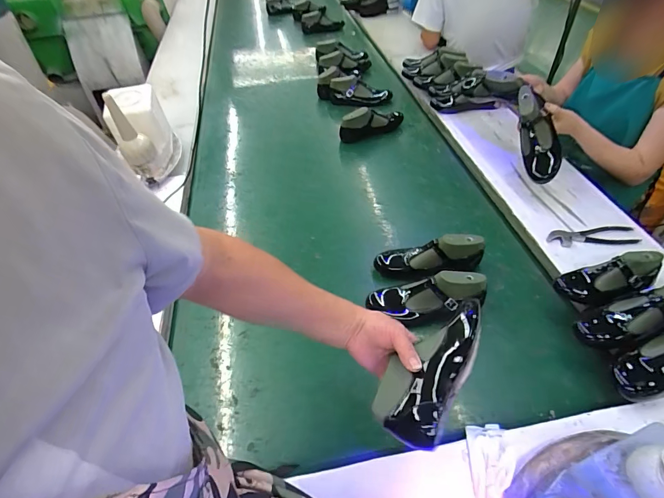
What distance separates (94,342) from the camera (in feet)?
0.580

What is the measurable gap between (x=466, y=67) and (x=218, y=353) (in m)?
1.293

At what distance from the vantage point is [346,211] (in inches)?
41.24

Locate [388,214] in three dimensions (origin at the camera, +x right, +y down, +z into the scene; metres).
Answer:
(0.156, -0.094, 1.013)

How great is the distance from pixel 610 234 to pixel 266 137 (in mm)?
1083

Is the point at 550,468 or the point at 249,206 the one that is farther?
the point at 249,206

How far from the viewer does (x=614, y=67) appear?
1.153 m

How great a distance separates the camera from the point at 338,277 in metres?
0.895

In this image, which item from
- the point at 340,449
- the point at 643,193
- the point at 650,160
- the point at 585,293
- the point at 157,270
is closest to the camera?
the point at 157,270

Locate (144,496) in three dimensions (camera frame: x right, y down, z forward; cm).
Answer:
(-8.5, 11.2, 16.7)

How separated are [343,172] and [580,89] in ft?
2.401

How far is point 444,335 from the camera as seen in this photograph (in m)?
0.536

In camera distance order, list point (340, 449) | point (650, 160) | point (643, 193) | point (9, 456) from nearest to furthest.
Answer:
point (9, 456), point (340, 449), point (650, 160), point (643, 193)

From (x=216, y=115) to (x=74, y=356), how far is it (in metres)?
1.507

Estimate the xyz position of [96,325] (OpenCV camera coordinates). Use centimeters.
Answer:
(-11.6, 3.8, 18.1)

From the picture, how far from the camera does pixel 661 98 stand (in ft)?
2.964

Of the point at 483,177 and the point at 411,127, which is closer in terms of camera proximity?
the point at 483,177

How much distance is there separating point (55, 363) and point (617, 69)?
60.68 inches

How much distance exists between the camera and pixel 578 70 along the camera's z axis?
1.108m

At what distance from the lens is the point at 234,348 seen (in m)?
0.759

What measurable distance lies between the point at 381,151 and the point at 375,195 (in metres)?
0.246

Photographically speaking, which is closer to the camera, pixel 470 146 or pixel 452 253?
pixel 452 253

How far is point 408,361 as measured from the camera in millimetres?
498
